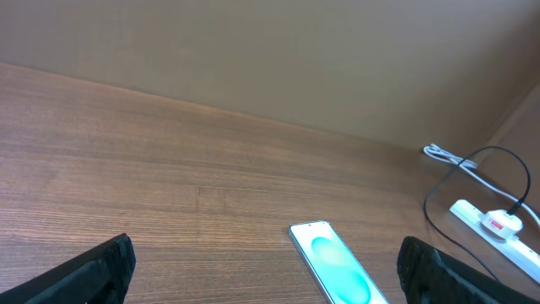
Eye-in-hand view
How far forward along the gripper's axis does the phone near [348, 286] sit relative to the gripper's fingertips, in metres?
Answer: 0.140 m
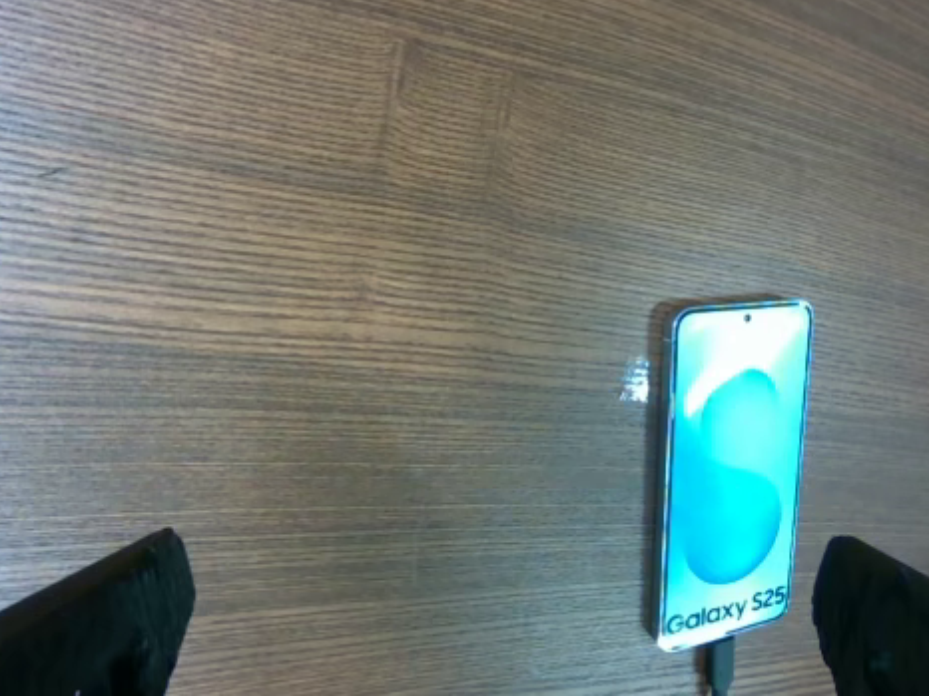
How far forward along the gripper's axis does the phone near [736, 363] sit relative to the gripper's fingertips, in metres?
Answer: 0.157 m
